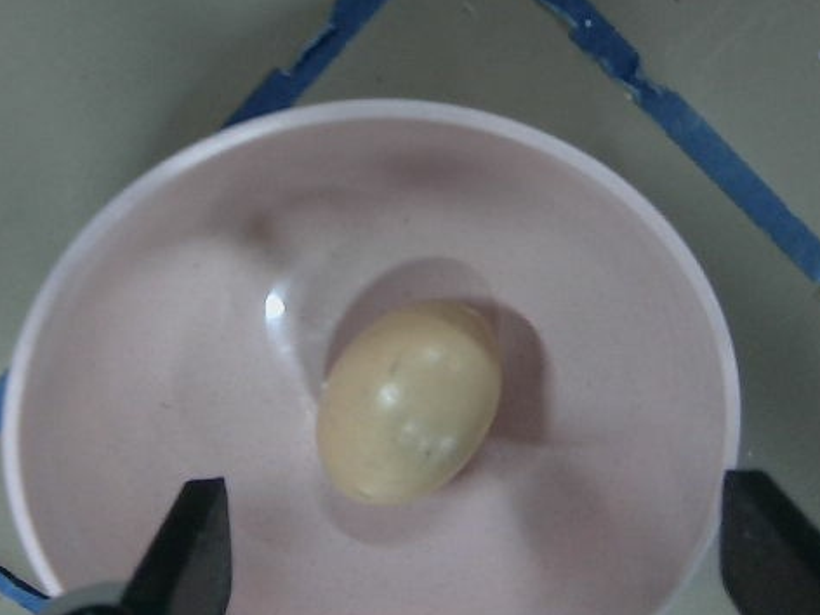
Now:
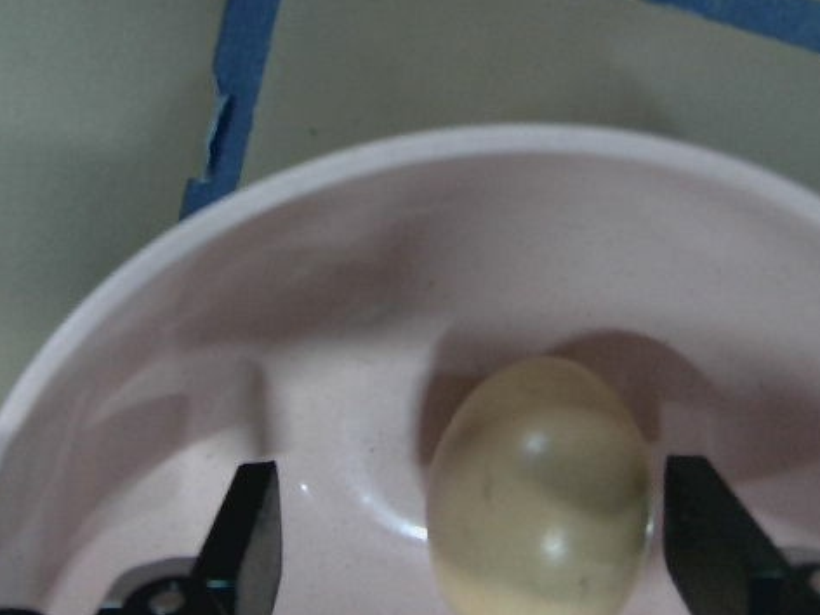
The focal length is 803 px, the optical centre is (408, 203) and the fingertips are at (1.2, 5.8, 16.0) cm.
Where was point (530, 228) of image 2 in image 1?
[493, 213]
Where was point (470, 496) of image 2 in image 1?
[378, 368]
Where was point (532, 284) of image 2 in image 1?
[473, 251]
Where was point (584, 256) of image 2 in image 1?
[518, 248]
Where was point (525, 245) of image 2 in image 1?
[483, 223]
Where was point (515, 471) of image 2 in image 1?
[417, 365]
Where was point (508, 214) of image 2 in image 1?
[484, 197]
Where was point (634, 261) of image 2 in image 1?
[549, 267]
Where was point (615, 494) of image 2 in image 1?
[470, 411]
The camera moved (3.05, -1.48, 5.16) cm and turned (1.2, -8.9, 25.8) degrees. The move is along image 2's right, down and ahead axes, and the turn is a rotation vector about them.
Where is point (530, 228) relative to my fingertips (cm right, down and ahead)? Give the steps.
Same point in image 1: (493, 213)
Lens distortion: small
With the camera's turn undone = (493, 213) rotated by (-1.2, 8.9, -25.8) degrees = (618, 163)
Shift in x = 618 - 530 = 88 px
Pixels from centre = 618 - 408 = 210 px
Depth = (focal length * move right - pixels from centre * move ahead) / shift = (803 * 3.05 - 210 * 5.16) / 88 = (2449.15 - 1083.6) / 88 = 1365.55 / 88 = 15.5 cm
Right of the camera = (x - centre x) * depth / focal length = (530 - 408) * 15.5 / 803 = 2.4 cm
Down from the camera = (y - centre y) * depth / focal length = (228 - 203) * 15.5 / 803 = 0.5 cm
Offset = (right, down, depth) - fingertips = (2.4, 0.5, 15.5) - (1.2, 5.8, 16.0) = (1.2, -5.3, -0.5) cm
Between the fingers? no
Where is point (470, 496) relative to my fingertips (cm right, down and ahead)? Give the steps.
Same point in image 1: (378, 368)
Lens distortion: small
With the camera's turn undone = (378, 368) rotated by (-1.2, 8.9, -25.8) degrees = (579, 356)
Shift in y = 356 - 496 = -140 px
Pixels from centre = 356 - 203 = 153 px
Depth = (focal length * move down - pixels from centre * move ahead) / shift = (803 * (-1.48) - 153 * 5.16) / (-140) = (-1188.44 - 789.48) / (-140) = -1977.92 / (-140) = 14.1 cm
Right of the camera = (x - centre x) * depth / focal length = (470 - 408) * 14.1 / 803 = 1.1 cm
Down from the camera = (y - centre y) * depth / focal length = (496 - 203) * 14.1 / 803 = 5.1 cm
Offset = (right, down, depth) - fingertips = (1.1, 5.1, 14.1) - (1.2, 5.8, 16.0) = (-0.1, -0.7, -1.9) cm
Between the fingers? yes
